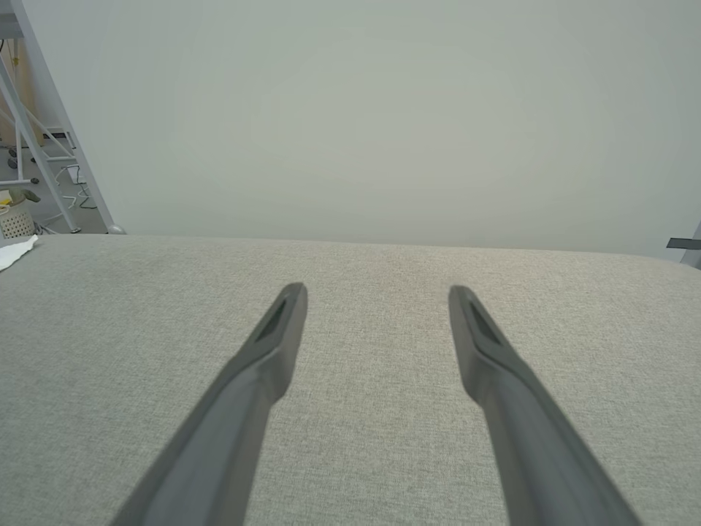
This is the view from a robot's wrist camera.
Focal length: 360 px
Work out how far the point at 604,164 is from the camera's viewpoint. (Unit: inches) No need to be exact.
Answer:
22 in
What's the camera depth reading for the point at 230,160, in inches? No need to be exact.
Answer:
27 in
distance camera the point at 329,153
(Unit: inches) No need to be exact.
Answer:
25 in
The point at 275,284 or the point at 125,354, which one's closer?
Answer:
the point at 125,354
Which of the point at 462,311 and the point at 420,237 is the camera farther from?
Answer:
the point at 420,237
